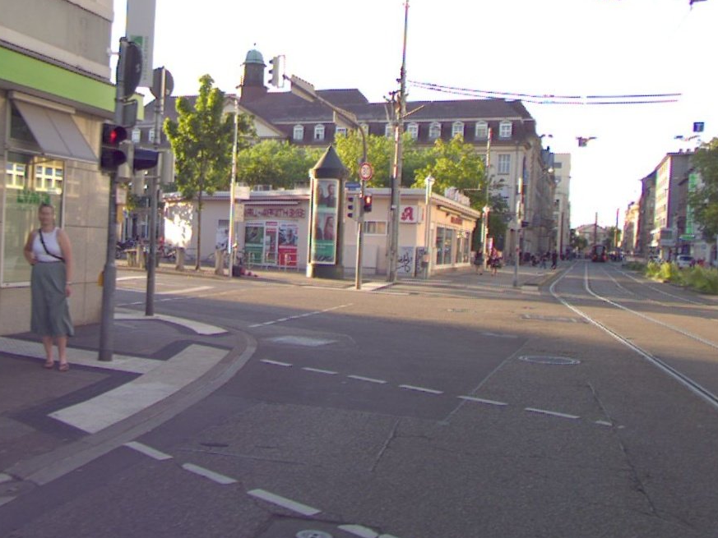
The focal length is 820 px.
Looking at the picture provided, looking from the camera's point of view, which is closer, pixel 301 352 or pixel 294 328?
pixel 301 352

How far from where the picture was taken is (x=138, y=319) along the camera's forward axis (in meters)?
13.6

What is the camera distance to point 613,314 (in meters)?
19.9

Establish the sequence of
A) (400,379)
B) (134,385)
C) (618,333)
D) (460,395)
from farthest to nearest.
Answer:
(618,333) → (400,379) → (460,395) → (134,385)

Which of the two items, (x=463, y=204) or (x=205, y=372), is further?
(x=463, y=204)

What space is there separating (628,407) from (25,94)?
807cm

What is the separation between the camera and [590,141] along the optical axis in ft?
111

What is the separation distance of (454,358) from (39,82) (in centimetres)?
649

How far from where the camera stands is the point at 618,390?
942 cm

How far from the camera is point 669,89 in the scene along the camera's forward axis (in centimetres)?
3089

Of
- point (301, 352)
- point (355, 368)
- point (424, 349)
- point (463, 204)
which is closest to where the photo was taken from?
point (355, 368)

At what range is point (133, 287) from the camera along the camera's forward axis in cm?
2276

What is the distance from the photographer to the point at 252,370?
9349 mm

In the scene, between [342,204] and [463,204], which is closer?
[342,204]

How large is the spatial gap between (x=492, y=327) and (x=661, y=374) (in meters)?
5.06

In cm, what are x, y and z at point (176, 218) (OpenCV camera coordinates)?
(-1140, -305, 5037)

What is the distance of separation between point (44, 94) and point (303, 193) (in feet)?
105

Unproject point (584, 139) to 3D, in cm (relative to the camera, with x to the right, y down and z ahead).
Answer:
(832, -480, 3380)

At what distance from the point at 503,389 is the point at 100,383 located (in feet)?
13.5

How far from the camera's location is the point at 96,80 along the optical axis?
37.9ft

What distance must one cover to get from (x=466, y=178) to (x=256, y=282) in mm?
40102

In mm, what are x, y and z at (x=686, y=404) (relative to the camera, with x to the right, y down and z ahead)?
(3060, 1254, 8790)

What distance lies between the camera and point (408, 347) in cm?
1219
